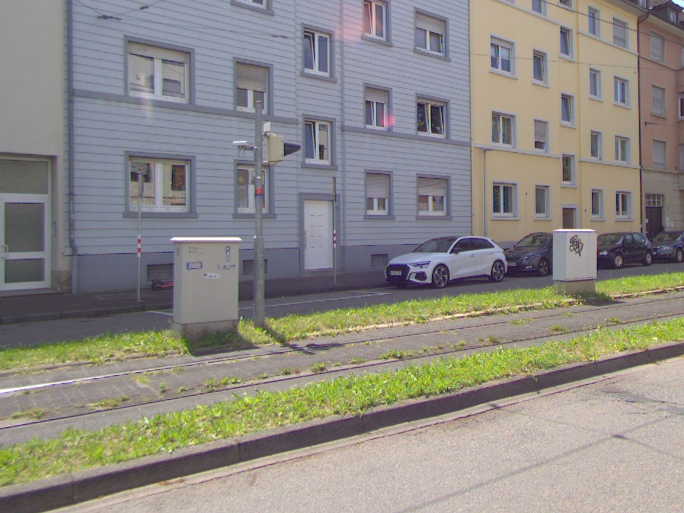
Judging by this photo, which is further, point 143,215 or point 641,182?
point 641,182

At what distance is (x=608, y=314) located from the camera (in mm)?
9901

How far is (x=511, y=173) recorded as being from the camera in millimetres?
25535

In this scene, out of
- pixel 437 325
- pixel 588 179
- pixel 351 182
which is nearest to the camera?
pixel 437 325

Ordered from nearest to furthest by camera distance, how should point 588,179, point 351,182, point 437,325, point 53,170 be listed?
point 437,325
point 53,170
point 351,182
point 588,179

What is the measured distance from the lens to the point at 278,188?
18.8 m

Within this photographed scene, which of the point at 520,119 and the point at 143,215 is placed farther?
the point at 520,119

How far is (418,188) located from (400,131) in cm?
227

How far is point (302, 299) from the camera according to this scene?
1382 centimetres

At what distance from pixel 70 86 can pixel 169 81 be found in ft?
8.84

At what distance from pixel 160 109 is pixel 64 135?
246cm

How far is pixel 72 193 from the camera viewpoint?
51.0ft

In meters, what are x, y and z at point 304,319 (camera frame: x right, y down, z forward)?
(-0.56, 0.96, 9.66)

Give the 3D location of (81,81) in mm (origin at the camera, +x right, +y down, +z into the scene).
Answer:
(-6411, -4210, 15550)

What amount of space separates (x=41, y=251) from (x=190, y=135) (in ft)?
15.2

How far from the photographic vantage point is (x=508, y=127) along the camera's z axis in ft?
83.9

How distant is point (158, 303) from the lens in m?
14.3

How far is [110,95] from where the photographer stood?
52.2 feet

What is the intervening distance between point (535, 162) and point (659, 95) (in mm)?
13930

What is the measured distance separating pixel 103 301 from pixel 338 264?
8.13 m

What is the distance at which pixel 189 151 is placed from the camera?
56.4 feet

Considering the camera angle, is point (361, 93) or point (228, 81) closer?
point (228, 81)

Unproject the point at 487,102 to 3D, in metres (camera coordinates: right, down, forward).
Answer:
(6.21, -6.31, 24.49)
